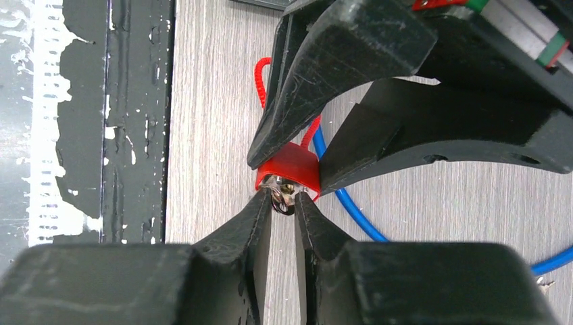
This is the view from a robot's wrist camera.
**Which is closest to the camera between the point at 43,72 and the point at 344,36? Reply in plain English.**
Looks like the point at 344,36.

**Of the point at 478,201 and the point at 30,113, is the latter farther from the camera? Answer yes or no.**
No

**Depth to the point at 255,13, please. Reply in plain English.**
0.313 meters or so.

**Let me know the depth of the point at 334,53. Reply in plain English.**
Close to 0.074 meters.

